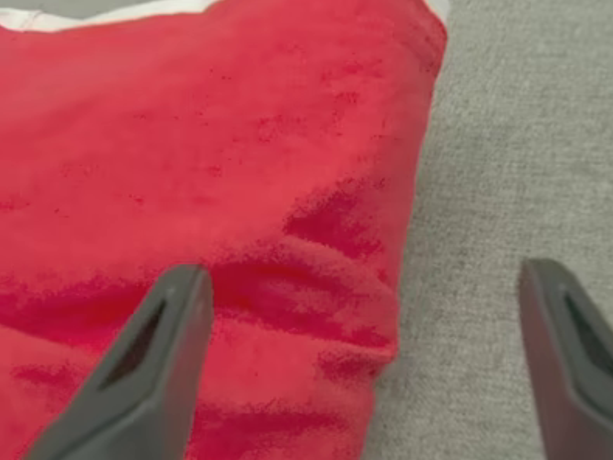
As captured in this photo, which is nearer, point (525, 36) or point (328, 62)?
point (328, 62)

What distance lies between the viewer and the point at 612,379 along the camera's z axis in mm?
87

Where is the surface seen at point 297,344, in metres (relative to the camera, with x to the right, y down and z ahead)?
(-0.001, 0.021, 0.139)

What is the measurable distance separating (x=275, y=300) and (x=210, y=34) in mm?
60

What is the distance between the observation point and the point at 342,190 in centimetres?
14.1

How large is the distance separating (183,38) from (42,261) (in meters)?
0.058

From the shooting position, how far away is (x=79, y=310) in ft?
0.460

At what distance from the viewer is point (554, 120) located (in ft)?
0.682

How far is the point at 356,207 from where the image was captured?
0.143m

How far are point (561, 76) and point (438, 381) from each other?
11.2 centimetres

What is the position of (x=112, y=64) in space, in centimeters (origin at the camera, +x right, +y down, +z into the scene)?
(-4.2, -3.6, 16.9)

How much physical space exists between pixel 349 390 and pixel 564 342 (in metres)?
0.056

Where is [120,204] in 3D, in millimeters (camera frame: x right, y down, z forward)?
(-35, -5, 147)

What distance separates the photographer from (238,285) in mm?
139

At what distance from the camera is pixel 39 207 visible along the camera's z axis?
0.488ft

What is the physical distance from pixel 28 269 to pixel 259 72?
0.190ft

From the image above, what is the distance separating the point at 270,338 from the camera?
0.139 metres

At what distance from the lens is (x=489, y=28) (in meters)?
0.249

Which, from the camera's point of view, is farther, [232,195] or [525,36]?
[525,36]
